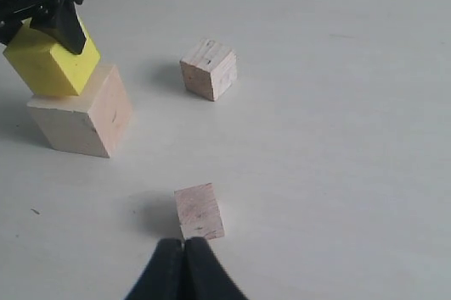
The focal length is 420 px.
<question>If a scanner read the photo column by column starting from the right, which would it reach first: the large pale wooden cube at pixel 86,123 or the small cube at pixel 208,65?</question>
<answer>The small cube</answer>
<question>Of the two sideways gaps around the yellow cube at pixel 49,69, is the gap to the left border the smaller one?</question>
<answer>Yes</answer>
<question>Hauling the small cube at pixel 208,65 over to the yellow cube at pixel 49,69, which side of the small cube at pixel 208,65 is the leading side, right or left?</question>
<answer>Left</answer>
